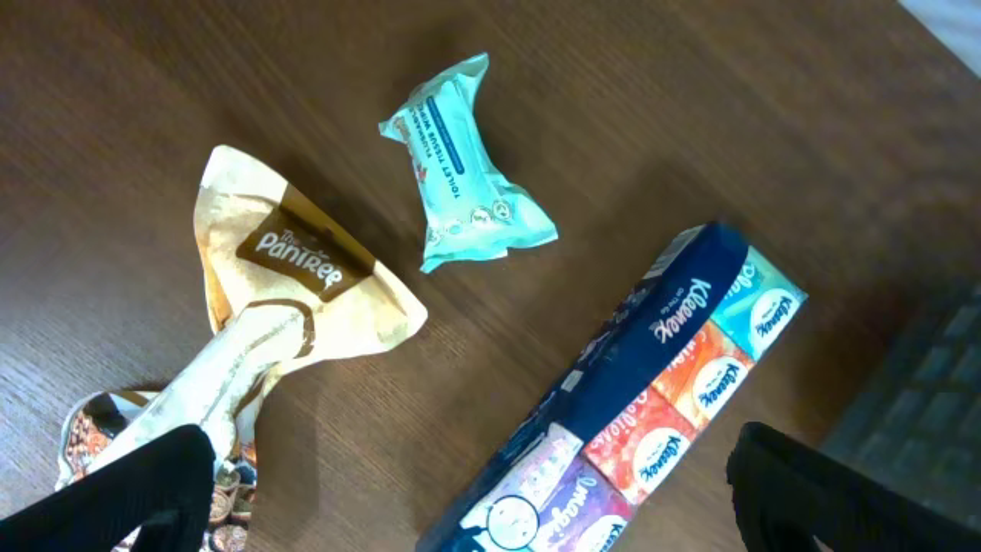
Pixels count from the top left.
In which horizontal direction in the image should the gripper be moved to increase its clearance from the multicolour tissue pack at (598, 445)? Left.
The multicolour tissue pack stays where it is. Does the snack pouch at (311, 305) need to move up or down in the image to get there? Down.
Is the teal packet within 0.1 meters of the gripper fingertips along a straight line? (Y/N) N.
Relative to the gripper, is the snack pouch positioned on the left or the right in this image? Left.
